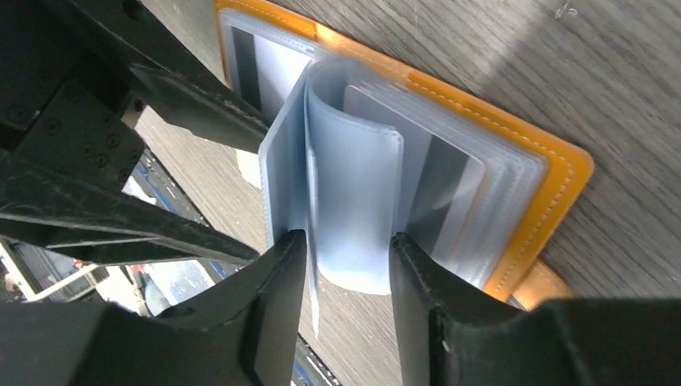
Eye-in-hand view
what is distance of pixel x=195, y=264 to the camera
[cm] 47.3 cm
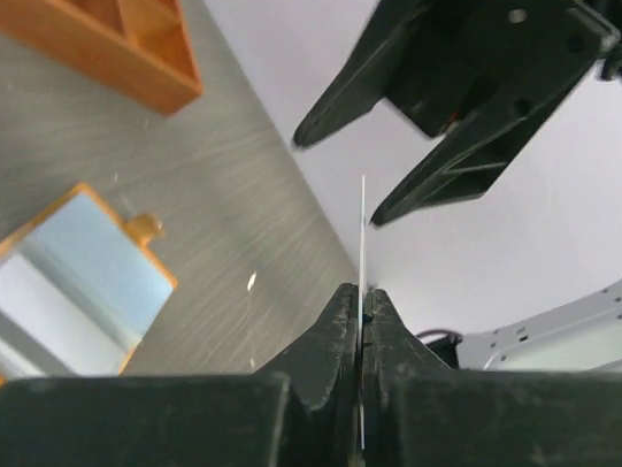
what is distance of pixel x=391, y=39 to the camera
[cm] 22.5 cm
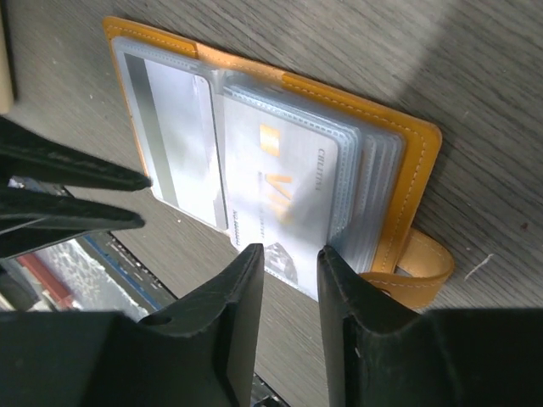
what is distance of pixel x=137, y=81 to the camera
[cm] 17.1 cm
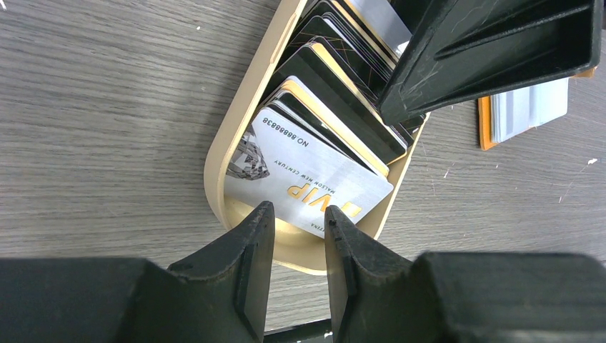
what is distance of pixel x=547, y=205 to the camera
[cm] 36.9 cm
